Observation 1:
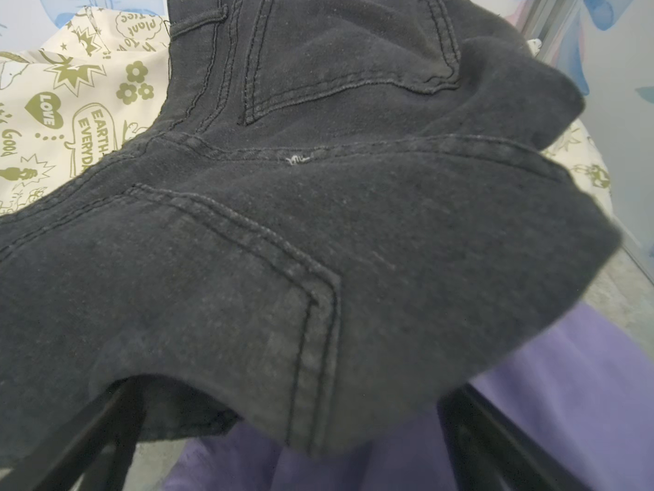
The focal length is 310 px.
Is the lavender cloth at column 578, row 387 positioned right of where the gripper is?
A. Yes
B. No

A. Yes

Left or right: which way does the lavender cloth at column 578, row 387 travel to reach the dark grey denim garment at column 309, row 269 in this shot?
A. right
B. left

B. left

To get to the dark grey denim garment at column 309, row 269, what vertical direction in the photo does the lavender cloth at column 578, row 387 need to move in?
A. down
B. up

B. up

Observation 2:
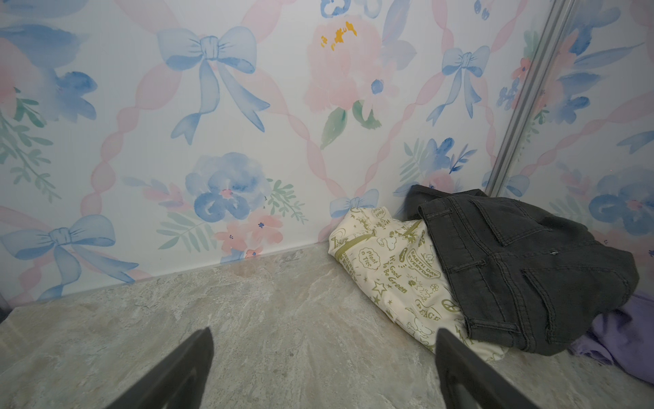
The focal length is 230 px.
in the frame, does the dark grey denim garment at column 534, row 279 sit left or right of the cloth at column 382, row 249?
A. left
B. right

B. right

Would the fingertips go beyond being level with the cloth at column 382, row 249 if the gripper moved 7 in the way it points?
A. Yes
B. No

B. No

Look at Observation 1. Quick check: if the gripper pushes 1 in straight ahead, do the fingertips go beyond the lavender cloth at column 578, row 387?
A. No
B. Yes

B. Yes

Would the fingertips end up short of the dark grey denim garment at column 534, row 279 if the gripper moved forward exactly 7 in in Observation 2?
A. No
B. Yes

B. Yes

